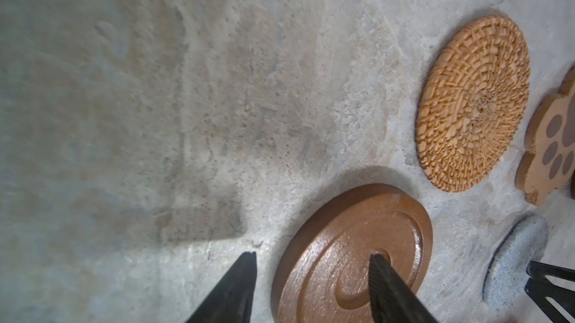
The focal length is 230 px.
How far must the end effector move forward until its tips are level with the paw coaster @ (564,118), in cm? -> 12.3 cm
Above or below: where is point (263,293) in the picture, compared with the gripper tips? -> Below
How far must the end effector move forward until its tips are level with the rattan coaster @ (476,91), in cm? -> 7.7 cm
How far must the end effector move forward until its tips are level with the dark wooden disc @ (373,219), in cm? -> 3.1 cm
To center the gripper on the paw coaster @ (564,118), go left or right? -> Right
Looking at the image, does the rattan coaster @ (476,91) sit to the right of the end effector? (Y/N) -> Y
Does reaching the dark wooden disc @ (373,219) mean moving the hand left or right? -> Right
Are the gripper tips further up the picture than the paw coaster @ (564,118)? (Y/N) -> N
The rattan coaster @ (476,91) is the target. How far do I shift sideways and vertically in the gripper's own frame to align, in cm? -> Right by 10.5 cm; up by 4.6 cm
